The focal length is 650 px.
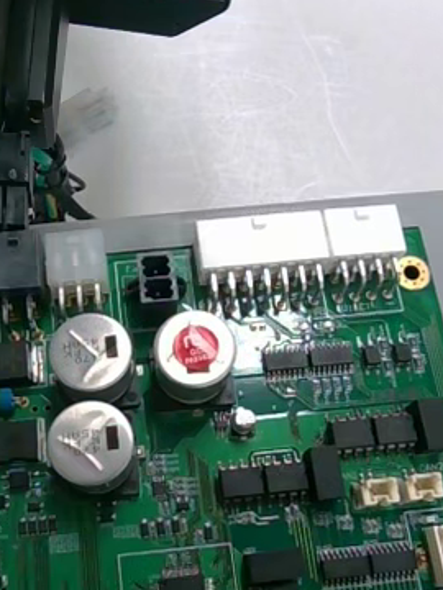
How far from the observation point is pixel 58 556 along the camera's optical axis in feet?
0.432

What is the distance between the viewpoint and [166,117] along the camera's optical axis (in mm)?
374

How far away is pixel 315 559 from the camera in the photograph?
0.449ft

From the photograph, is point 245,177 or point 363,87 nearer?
point 245,177

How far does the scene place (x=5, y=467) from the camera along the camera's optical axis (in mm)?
138

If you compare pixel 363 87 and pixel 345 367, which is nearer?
pixel 345 367

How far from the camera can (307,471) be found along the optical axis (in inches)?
5.52

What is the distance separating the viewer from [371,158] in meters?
0.377

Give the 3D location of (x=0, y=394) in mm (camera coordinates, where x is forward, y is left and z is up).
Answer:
(141, 50, -22)

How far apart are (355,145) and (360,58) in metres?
0.062

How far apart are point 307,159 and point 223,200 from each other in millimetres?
54

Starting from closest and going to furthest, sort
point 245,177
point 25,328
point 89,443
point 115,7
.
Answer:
point 89,443 < point 25,328 < point 115,7 < point 245,177

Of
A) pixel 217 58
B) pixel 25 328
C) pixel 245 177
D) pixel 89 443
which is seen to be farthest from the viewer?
pixel 217 58

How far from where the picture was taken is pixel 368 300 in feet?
0.539

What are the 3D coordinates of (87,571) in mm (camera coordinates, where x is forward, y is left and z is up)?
(131, 29, -59)

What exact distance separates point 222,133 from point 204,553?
27.9cm

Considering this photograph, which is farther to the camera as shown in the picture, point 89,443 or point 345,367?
point 345,367

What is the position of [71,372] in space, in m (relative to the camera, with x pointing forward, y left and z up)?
(0.132, 0.031, -0.016)

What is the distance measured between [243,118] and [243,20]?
0.236 feet

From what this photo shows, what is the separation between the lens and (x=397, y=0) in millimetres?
428

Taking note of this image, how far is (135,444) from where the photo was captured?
13.3 cm

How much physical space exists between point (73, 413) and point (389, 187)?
0.282 metres

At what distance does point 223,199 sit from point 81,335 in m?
0.230
